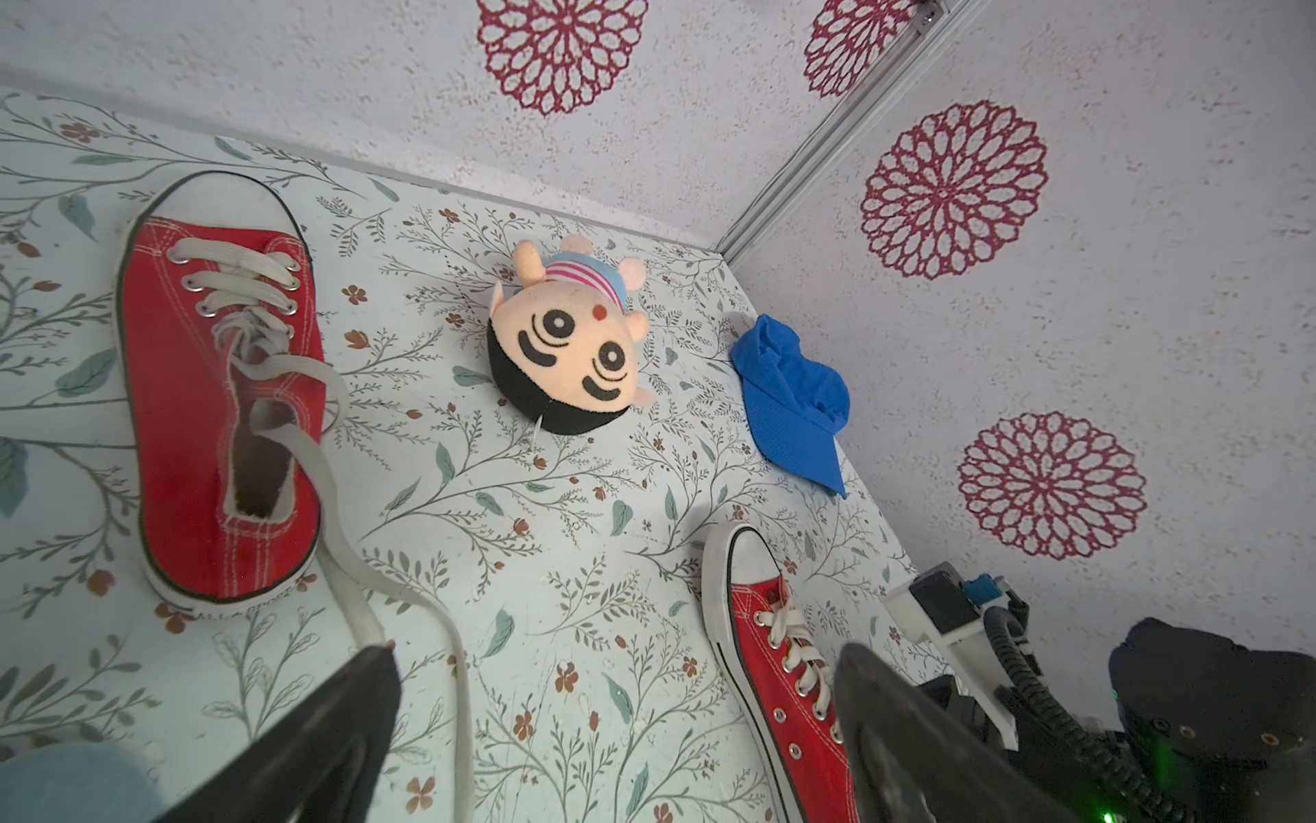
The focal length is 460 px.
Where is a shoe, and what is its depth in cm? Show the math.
Pixel: (765, 653)
Opposite edges: (736, 695), (823, 660)
Size in pixels = √((823 - 736)² + (695 - 660)²) = 94 px
Physical size ≈ 7.5 cm
Depth = focal length · physical size / size in pixels = 460 · 7.5 / 94 = 36.7 cm
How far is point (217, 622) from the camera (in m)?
0.21
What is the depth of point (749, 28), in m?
0.52
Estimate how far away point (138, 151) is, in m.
0.30
